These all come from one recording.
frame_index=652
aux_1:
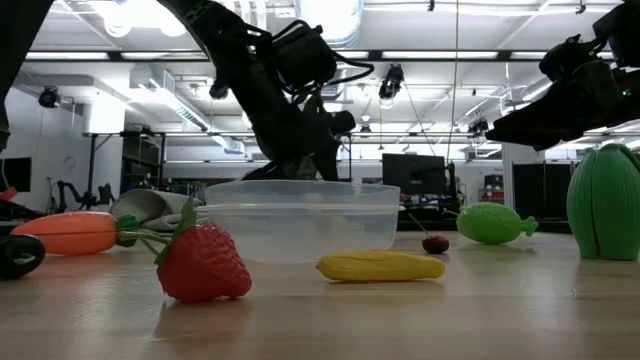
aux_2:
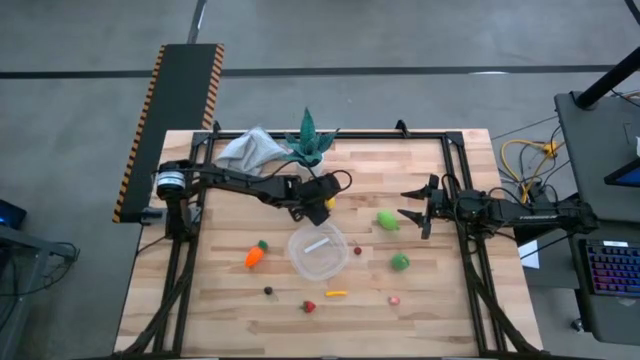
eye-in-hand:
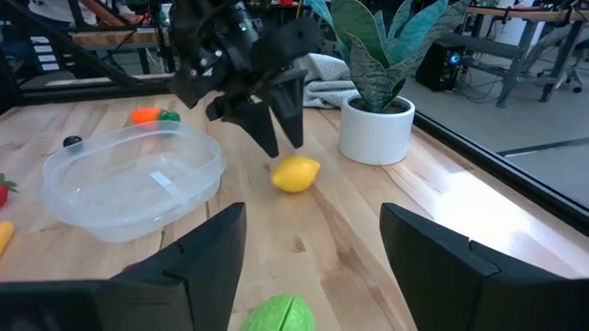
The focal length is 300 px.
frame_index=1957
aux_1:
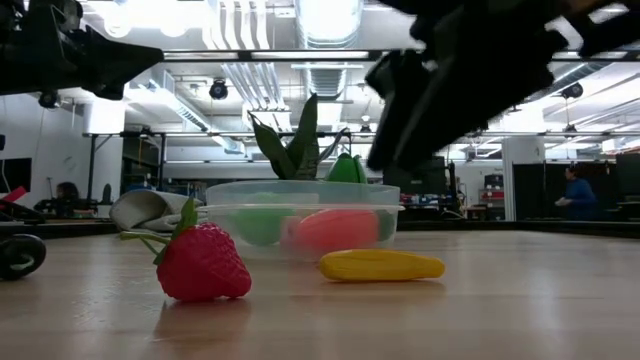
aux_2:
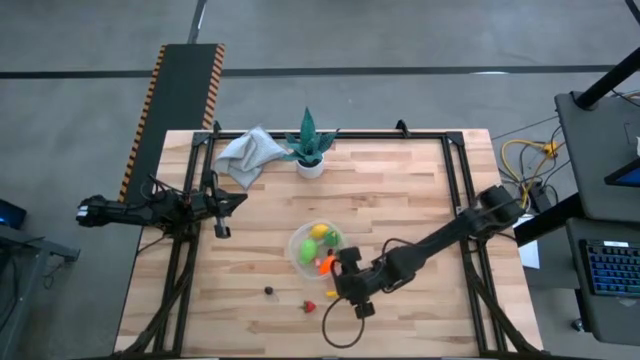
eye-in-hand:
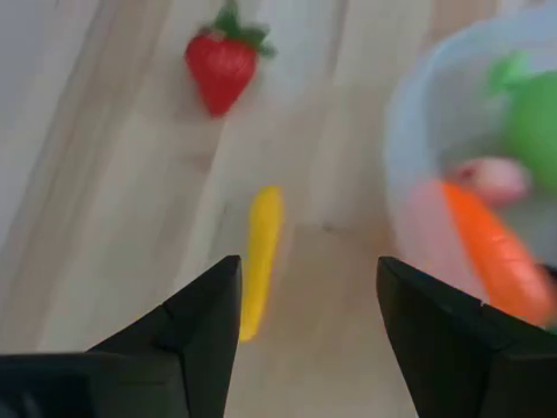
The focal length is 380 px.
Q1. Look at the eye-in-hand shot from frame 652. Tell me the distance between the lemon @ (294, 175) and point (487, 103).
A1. approximately 314.0 centimeters

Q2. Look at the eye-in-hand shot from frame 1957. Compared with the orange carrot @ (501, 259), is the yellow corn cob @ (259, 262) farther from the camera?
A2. yes

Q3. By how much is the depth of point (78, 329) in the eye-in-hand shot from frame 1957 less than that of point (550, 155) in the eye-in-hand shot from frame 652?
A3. 182.3 centimeters

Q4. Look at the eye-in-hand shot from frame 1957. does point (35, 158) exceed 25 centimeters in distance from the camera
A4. no

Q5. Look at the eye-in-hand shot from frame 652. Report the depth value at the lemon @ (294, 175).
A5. approximately 33.9 centimeters

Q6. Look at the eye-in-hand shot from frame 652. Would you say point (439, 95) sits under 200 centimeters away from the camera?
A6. no

